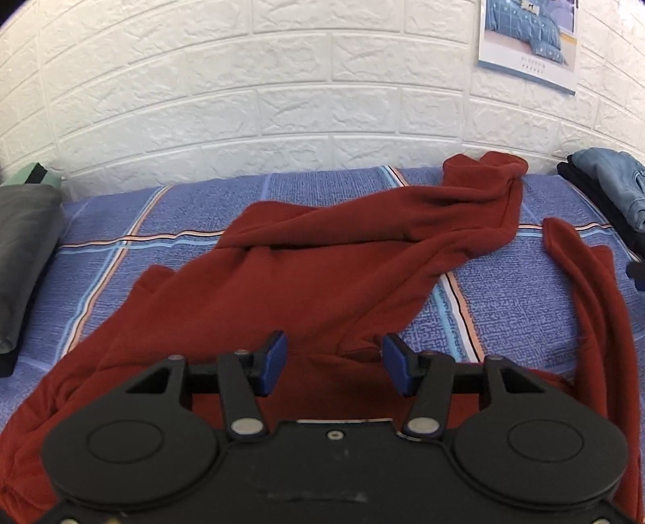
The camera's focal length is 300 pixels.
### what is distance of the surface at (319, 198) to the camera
Depth: 30 centimeters.

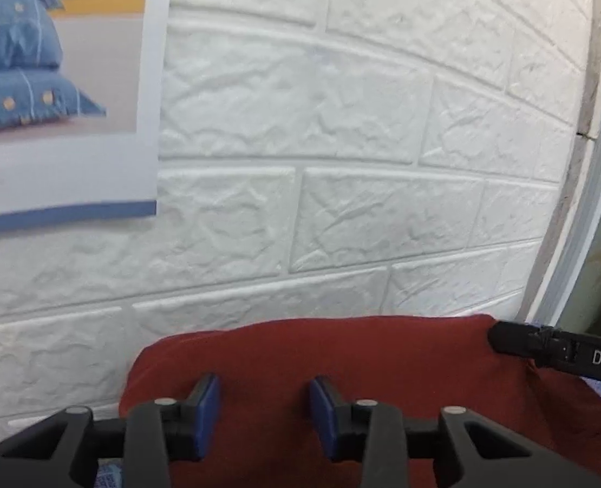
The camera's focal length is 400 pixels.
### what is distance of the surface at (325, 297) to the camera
Depth: 25 centimeters.

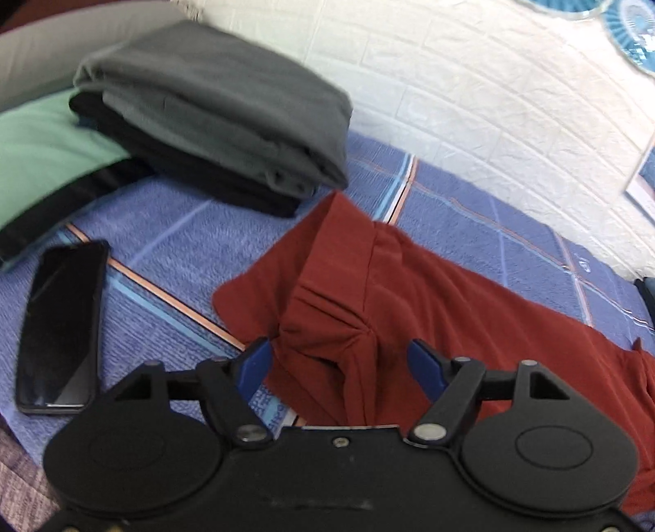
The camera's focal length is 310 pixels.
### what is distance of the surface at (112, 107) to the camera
Depth: 21 centimeters.

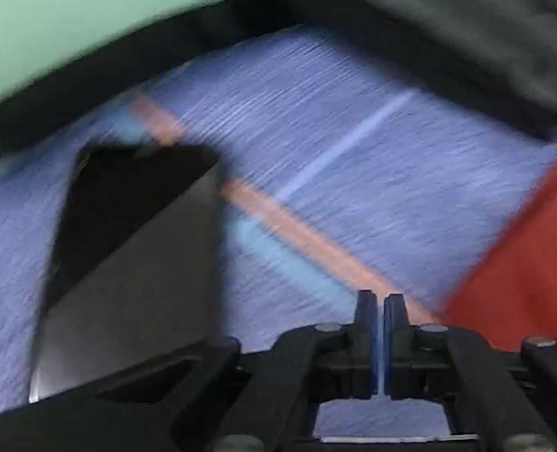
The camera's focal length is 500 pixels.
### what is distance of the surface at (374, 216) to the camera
Depth: 19 centimeters.

